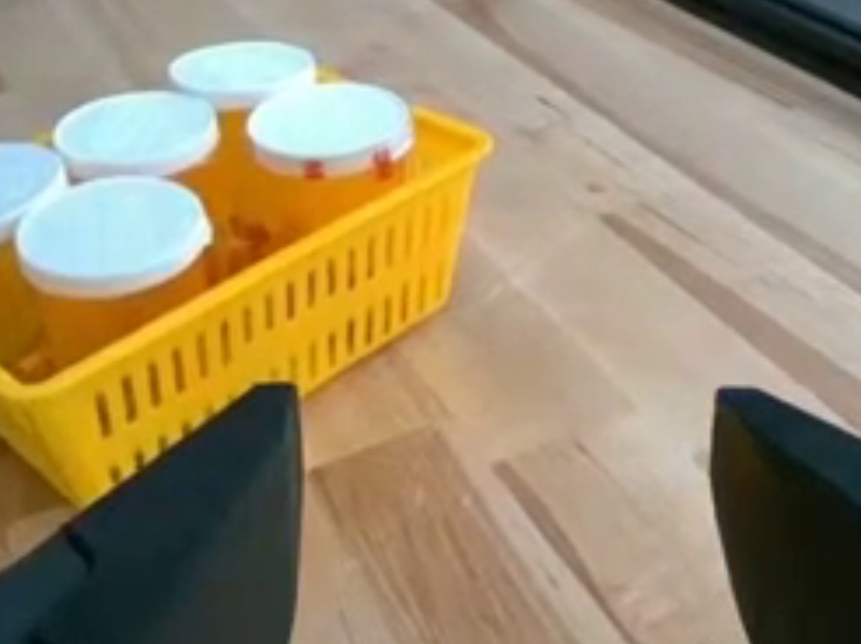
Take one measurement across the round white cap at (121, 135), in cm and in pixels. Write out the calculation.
Actual size ≈ 4.4 cm
Edges: (53, 139), (214, 131)
Size in the image = √((214 - 53)² + (139 - 131)²) = 161 px
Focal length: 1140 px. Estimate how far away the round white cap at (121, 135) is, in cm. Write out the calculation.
Distance = focal length · actual size / size in the image = 1140 · 4.4 / 161 = 31.2 cm
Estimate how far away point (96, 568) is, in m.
0.07
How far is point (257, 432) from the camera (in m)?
0.09
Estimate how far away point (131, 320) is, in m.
0.27
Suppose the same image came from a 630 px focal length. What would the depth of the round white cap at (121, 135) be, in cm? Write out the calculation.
Distance = focal length · actual size / size in the image = 630 · 4.4 / 161 = 17.2 cm
